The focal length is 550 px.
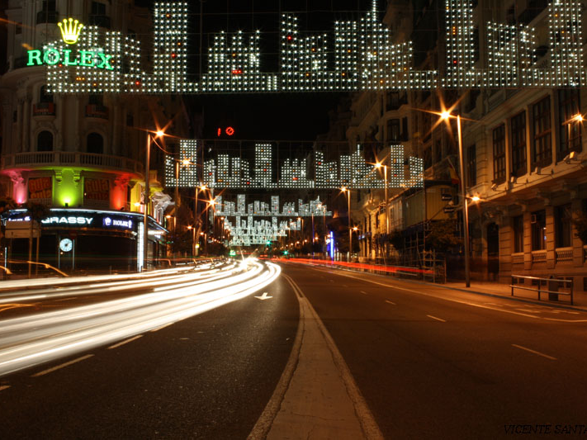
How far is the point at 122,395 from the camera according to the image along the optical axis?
637cm

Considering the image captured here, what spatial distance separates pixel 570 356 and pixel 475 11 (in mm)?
30766

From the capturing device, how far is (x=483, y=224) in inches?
1520

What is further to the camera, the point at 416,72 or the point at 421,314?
the point at 416,72

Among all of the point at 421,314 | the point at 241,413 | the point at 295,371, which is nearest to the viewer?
the point at 241,413

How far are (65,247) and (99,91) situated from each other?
942 inches

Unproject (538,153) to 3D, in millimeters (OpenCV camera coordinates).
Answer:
(13931, -3751, 30664)

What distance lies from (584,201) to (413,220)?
87.9 ft

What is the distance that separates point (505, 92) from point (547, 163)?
667cm

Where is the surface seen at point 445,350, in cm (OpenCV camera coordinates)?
(269, 231, 960)

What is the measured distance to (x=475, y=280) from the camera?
127ft

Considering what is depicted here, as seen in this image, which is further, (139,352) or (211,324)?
(211,324)

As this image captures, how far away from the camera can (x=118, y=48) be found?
886 inches

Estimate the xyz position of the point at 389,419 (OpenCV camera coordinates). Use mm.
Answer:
(959, 2001, 5440)

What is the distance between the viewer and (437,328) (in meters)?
12.6

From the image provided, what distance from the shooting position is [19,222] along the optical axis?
4371 cm

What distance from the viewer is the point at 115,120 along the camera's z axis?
148 feet

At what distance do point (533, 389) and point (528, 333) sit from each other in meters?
5.76

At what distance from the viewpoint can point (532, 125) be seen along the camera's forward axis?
31447mm

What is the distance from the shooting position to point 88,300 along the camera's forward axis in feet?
58.1

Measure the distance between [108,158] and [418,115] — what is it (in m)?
30.8

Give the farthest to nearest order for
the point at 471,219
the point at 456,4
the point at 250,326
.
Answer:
the point at 471,219
the point at 456,4
the point at 250,326

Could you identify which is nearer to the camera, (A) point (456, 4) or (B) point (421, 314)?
(B) point (421, 314)
